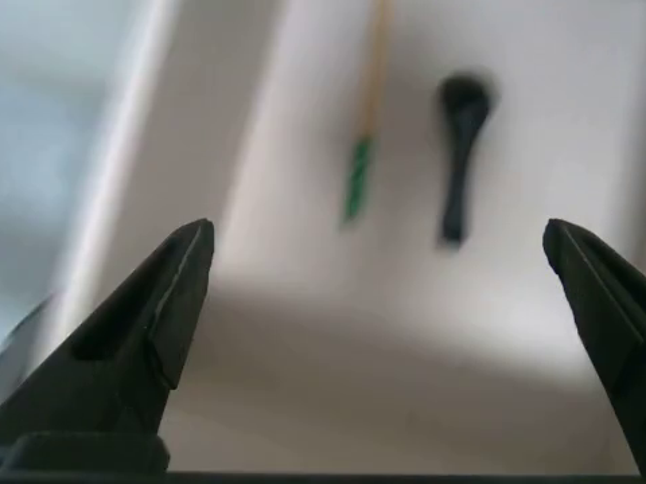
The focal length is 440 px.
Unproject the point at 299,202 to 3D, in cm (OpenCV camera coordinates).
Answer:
(-2.0, -3.5, 38.3)

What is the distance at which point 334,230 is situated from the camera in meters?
0.381

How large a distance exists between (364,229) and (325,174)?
0.060 metres

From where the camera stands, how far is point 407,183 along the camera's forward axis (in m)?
0.374

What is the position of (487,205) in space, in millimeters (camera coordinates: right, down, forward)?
(138, -31, 356)

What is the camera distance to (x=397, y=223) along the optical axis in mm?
372

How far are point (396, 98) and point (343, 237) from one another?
128 millimetres

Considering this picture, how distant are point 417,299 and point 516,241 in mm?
93

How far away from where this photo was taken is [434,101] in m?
0.371

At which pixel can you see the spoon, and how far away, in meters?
[460,175], 0.359 meters

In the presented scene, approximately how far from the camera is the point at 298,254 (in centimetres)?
38.0

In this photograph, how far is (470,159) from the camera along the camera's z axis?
0.358 m

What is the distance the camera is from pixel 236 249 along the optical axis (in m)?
0.380

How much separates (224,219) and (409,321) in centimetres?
17.8

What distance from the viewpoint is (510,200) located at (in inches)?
13.78
